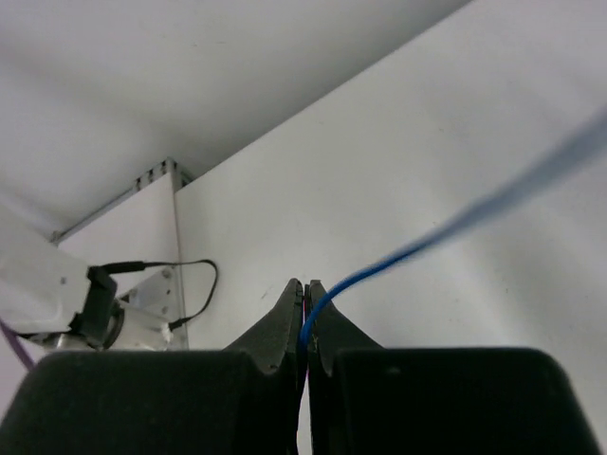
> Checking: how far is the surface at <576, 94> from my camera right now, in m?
0.379 meters
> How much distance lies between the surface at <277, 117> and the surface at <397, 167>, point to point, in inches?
12.9 inches
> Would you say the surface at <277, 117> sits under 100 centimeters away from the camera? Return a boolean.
true
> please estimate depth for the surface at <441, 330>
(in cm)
33.2 centimeters
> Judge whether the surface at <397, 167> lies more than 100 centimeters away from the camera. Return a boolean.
false
